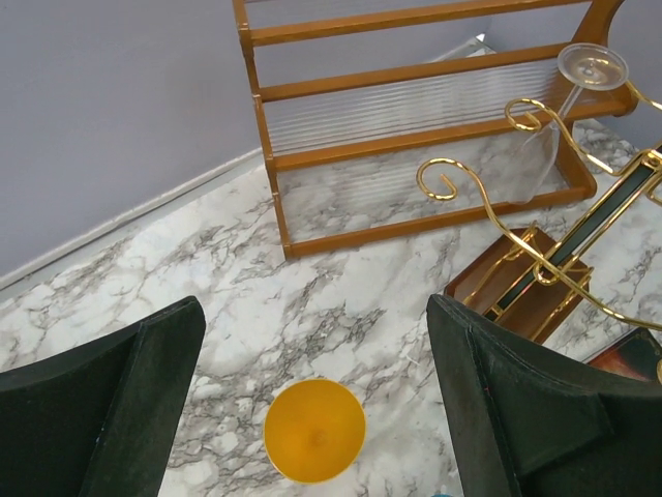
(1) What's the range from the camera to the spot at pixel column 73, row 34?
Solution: 42.9 cm from the camera.
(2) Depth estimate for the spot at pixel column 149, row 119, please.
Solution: Depth: 55.3 cm.
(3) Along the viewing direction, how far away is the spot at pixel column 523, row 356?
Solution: It's roughly 8.7 cm from the lens.
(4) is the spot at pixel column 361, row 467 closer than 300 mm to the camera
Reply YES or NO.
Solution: NO
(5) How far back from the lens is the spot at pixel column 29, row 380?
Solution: The camera is 7.3 cm from the spot at pixel column 29, row 380.
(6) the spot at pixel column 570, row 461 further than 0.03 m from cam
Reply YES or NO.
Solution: YES
